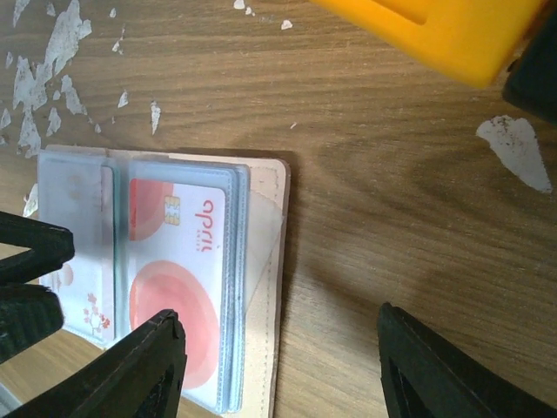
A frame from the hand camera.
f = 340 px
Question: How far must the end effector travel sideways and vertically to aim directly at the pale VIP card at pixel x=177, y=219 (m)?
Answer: Left by 0.041 meters, up by 0.009 meters

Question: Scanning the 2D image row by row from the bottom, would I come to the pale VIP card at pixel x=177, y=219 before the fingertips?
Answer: No

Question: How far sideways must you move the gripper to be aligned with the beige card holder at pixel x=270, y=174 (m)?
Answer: Left by 0.004 meters

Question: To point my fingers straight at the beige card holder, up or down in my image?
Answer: Up

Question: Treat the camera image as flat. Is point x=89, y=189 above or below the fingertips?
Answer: Above

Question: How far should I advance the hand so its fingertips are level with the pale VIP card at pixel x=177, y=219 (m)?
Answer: 0.047 meters

